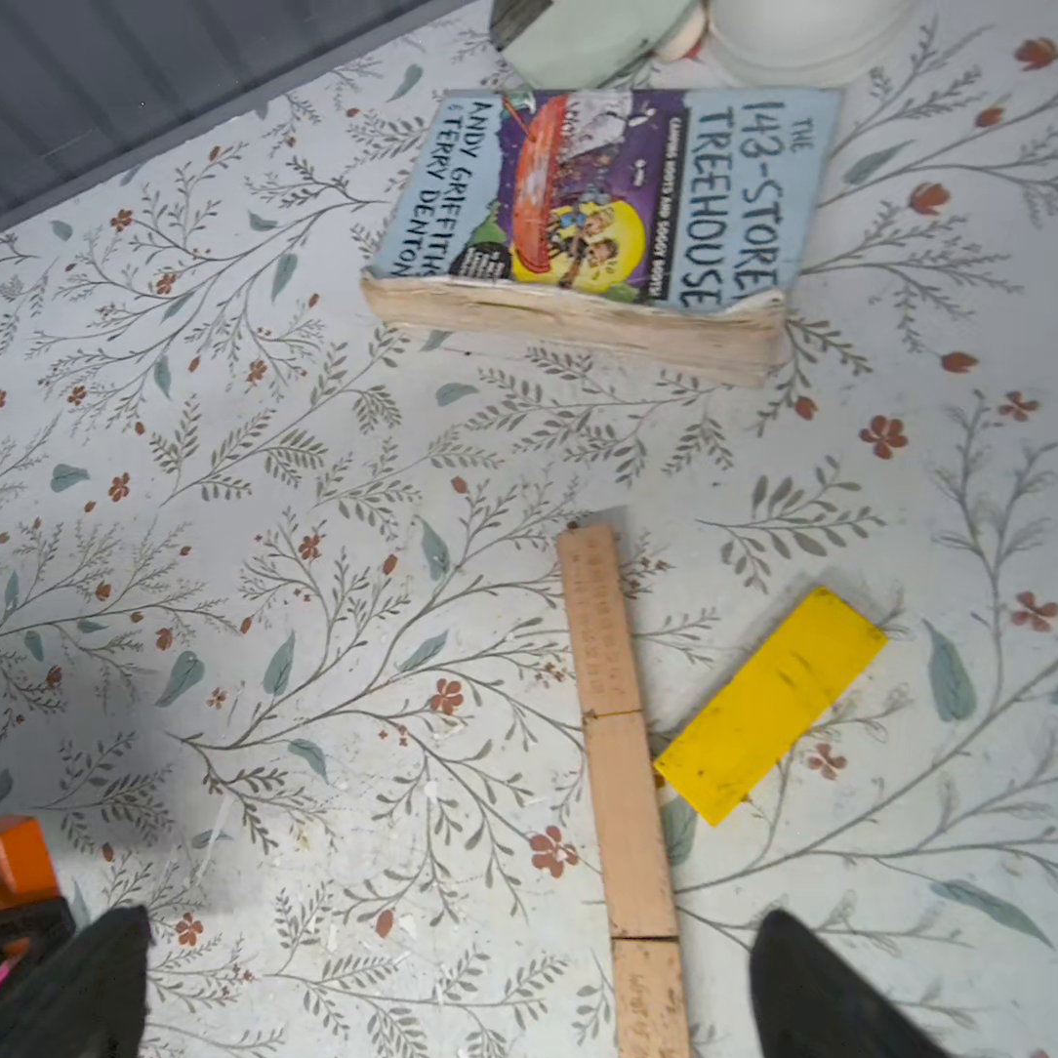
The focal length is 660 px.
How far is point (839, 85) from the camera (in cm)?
30.6
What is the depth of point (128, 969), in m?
0.090
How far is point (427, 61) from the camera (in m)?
0.404
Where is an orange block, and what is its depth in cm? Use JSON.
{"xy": [4, 843], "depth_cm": 23.0}
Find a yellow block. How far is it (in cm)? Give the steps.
Position in the image: (810, 661)
Edges: (683, 796), (855, 612)
Size in the image = √((855 - 683)² + (796 - 612)²) = 252 px
True size ≈ 9.0 cm
Distance = focal length · true size / size in the image = 660 · 9.0 / 252 = 23.6 cm
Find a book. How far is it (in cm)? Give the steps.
Position in the image: (602, 217)
Edges: (413, 172), (804, 240)
Size in the image = √((804 - 413)² + (240 - 172)²) = 397 px
True size ≈ 19.4 cm
Distance = focal length · true size / size in the image = 660 · 19.4 / 397 = 32.3 cm
